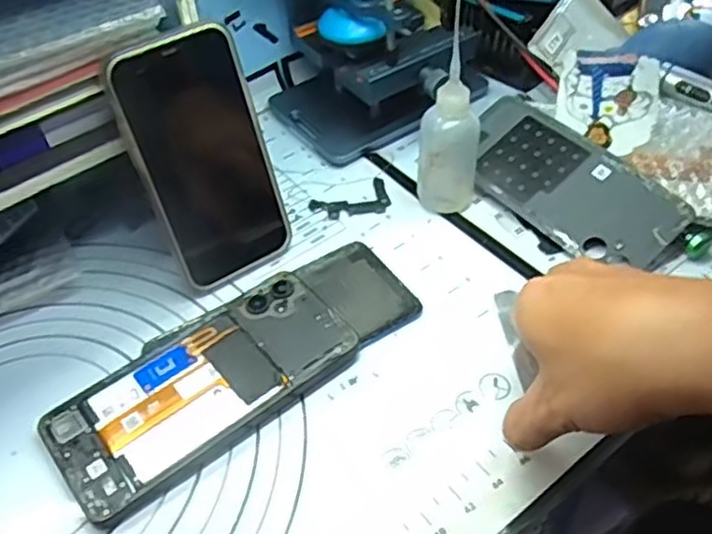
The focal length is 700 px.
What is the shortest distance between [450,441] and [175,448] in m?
0.141

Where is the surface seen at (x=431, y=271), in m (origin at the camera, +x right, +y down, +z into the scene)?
(0.048, 0.003, 0.443)

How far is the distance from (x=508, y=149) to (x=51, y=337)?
1.057ft

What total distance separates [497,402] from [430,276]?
96 mm

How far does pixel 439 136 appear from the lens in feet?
1.452

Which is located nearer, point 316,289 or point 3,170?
point 3,170

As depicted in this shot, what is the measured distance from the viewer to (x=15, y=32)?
0.349 m

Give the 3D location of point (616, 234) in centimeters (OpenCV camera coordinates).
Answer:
(16.5, -2.0, 44.1)

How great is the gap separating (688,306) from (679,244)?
0.207 meters

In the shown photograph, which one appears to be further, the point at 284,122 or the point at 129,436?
the point at 284,122

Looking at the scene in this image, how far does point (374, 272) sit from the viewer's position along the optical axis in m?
0.440

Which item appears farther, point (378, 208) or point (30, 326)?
point (378, 208)

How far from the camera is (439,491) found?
1.128ft

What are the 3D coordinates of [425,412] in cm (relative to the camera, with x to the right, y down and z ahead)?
(3.7, 7.8, 37.3)

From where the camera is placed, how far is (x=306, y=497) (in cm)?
34.2

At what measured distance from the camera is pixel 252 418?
36.9 cm

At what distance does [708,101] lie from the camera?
50.9 cm

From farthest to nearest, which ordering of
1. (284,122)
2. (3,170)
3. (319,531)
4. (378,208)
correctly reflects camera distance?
(284,122), (378,208), (3,170), (319,531)

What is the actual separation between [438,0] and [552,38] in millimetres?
108

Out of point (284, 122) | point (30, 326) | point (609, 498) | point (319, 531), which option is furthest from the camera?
point (609, 498)

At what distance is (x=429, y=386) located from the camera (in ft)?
1.263

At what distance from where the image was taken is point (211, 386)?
37.7cm

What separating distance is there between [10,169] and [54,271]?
0.074 meters
